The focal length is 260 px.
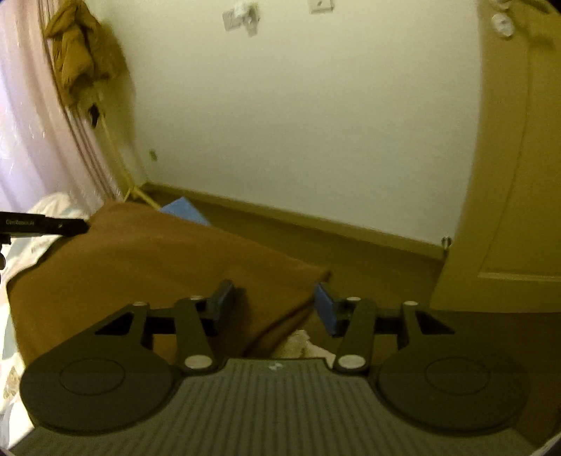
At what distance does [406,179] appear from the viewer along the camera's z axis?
919mm

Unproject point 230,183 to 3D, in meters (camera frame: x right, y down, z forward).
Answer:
(-0.284, -0.267, 1.502)

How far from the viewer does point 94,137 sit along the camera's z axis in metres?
1.454

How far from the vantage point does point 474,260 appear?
0.658 meters

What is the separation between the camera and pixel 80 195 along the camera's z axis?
1.562 metres

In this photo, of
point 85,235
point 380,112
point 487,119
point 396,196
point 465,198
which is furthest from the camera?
point 396,196

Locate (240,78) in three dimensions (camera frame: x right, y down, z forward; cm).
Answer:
(-16.9, -66.2, 100.4)

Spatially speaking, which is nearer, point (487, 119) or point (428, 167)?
point (487, 119)

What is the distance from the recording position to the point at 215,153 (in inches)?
55.13

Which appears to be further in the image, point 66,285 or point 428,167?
point 428,167

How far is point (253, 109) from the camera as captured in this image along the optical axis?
108.5cm

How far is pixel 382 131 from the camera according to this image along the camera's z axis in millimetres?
855

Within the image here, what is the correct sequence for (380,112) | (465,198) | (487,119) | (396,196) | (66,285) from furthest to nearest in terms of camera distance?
(396,196)
(380,112)
(465,198)
(487,119)
(66,285)

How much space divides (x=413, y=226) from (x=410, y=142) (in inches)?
15.03

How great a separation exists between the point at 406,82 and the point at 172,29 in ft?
3.703

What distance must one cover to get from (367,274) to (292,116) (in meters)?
0.741

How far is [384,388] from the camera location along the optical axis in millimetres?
46

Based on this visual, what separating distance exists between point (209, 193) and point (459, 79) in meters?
1.531

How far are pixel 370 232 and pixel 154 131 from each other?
4.942 ft

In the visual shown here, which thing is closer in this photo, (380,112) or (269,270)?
(269,270)

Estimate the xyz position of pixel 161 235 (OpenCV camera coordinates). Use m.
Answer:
(-0.088, 0.004, 0.182)

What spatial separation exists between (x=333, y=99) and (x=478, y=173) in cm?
58.2

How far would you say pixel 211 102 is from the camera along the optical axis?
117.3cm
